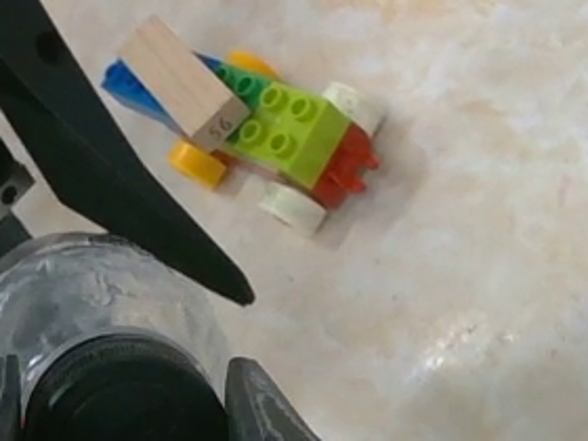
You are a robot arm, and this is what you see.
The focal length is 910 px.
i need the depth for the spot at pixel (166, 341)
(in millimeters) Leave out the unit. 137
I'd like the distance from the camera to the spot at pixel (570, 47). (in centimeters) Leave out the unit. 36.8
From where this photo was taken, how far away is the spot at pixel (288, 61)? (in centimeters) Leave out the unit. 44.2
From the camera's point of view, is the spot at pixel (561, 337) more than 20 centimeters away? Yep
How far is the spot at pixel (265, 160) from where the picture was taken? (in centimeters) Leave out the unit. 36.1
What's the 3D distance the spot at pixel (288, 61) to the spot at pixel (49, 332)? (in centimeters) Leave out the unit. 30.4
